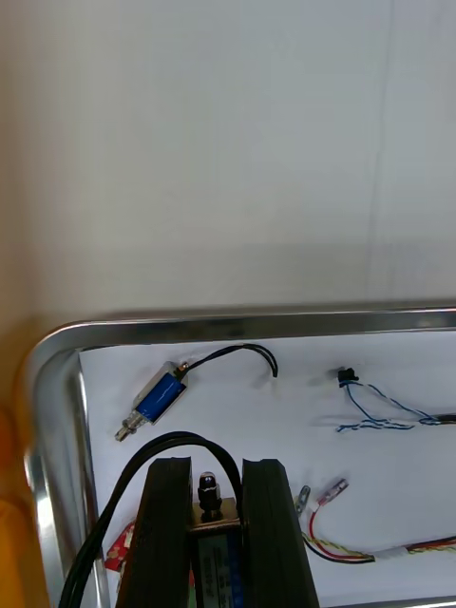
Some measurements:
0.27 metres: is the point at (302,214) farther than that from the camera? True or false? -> False
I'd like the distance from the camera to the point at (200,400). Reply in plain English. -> By my estimate, the point at (200,400) is 0.213 metres from the camera.
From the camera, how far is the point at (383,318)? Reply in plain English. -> In camera coordinates, the point at (383,318) has a depth of 0.182 metres.
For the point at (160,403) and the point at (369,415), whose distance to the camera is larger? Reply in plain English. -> Comparing how far the point at (160,403) and the point at (369,415) are from the camera, the farther is the point at (369,415).
